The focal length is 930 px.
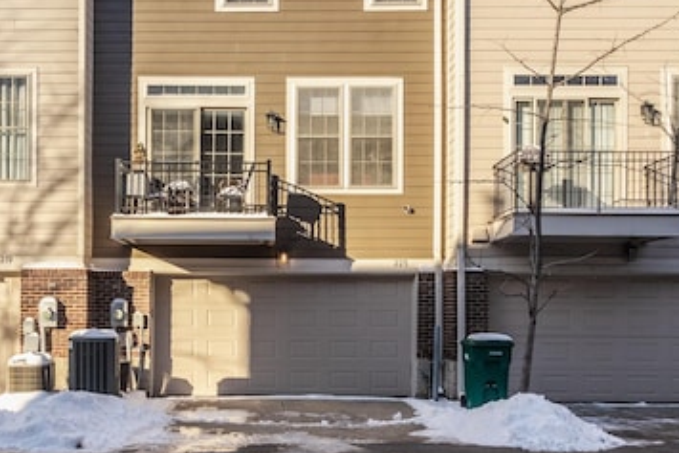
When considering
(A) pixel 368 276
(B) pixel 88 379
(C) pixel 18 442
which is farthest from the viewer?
(A) pixel 368 276

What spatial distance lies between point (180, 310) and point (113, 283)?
1.15 metres

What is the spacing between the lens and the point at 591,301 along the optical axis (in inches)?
584

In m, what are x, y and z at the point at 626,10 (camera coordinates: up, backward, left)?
(3.32, -14.53, -4.37)

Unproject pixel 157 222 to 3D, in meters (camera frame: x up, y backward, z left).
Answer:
(0.05, -13.41, 2.65)

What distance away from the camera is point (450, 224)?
14541 millimetres

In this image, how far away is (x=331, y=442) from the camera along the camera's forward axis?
1072 cm

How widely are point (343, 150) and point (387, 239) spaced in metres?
1.57

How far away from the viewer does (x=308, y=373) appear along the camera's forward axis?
14.7 metres

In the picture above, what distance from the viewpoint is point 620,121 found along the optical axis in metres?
14.5

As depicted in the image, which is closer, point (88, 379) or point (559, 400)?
point (88, 379)

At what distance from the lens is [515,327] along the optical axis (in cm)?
1469

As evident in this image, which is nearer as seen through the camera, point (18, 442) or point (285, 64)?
point (18, 442)

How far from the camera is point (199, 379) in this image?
14613 mm

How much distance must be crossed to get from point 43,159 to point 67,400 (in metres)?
4.37

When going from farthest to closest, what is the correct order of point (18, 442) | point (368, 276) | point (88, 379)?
point (368, 276) > point (88, 379) > point (18, 442)

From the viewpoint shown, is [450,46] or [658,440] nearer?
[658,440]

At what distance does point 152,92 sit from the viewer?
14412 millimetres

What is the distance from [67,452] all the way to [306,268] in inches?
219

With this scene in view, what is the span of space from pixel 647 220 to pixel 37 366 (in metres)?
8.60

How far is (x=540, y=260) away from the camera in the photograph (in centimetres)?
1301

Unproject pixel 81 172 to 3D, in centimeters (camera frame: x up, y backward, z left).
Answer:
(81, -1391, 394)

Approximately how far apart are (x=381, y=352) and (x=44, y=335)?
17.1 ft
